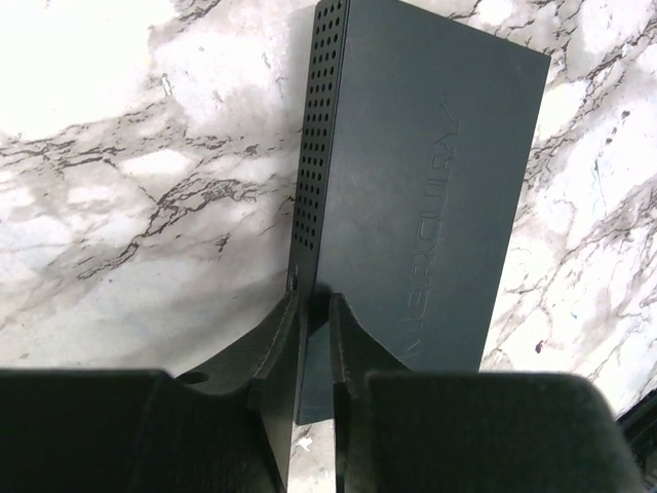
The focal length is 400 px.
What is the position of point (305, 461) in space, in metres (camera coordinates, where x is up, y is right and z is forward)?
(-0.105, -0.013, 0.201)

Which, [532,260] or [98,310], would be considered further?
[532,260]

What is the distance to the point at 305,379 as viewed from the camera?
0.15 meters

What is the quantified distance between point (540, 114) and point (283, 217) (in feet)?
0.49

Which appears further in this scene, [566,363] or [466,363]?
[566,363]

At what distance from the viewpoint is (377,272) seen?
0.16m

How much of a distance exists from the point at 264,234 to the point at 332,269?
32 mm

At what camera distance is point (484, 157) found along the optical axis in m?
0.16

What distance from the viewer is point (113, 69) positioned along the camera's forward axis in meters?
0.12

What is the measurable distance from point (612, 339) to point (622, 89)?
189 mm

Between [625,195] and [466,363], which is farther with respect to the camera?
[625,195]

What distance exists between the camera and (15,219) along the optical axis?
12.0 cm

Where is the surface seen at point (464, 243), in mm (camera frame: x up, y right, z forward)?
(3, 57, 172)

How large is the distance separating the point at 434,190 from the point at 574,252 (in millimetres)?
156

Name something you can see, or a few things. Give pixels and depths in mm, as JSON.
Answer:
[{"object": "switch", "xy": [430, 175], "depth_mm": 154}]

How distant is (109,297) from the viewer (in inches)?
5.43

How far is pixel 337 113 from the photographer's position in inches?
5.15

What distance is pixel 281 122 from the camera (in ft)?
0.49
